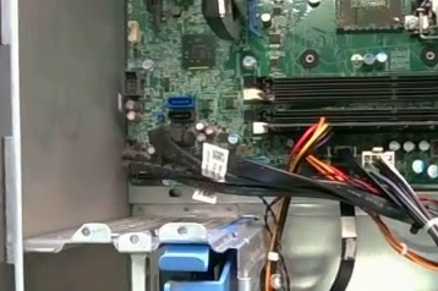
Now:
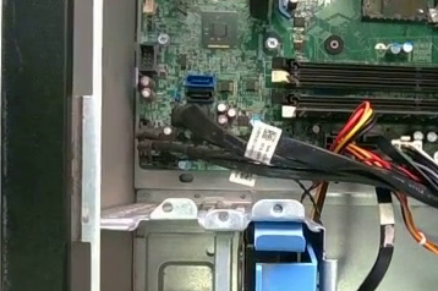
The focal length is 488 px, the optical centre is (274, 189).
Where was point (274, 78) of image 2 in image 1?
[246, 96]
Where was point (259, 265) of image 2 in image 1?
[168, 284]
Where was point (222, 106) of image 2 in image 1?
[200, 125]
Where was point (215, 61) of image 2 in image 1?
[196, 82]
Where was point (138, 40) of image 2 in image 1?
[127, 67]
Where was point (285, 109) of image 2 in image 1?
[256, 125]
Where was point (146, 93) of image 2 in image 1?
[130, 116]
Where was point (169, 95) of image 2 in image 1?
[154, 117]
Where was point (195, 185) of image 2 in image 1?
[183, 199]
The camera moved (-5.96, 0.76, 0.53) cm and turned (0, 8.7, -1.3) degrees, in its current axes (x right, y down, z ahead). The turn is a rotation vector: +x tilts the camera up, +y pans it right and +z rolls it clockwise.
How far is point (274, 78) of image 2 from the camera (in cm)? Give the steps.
Same point in image 1: (246, 96)
Lens distortion: small
Without the rotation = (246, 96) rotated by (0, -8.7, 1.3) degrees = (173, 93)
Parallax in x = 173 − 274 = -101 px
Pixels from centre = 173 − 274 = -101 px
Depth = (focal length × move right − pixels from centre × move ahead) / parallax = (488 × (-5.96) − (-101) × 0.53) / (-101) = (-2908.48 − (-53.53)) / (-101) = -2854.95 / (-101) = 28.3 cm
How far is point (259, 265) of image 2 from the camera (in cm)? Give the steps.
Same point in image 1: (168, 284)
Lens distortion: small
Without the rotation = (168, 284) rotated by (0, -8.7, 1.3) degrees = (85, 285)
Parallax in x = 85 − 259 = -174 px
Pixels from centre = 85 − 274 = -189 px
Depth = (focal length × move right − pixels from centre × move ahead) / parallax = (488 × (-5.96) − (-189) × 0.53) / (-174) = (-2908.48 − (-100.17)) / (-174) = -2808.31 / (-174) = 16.1 cm
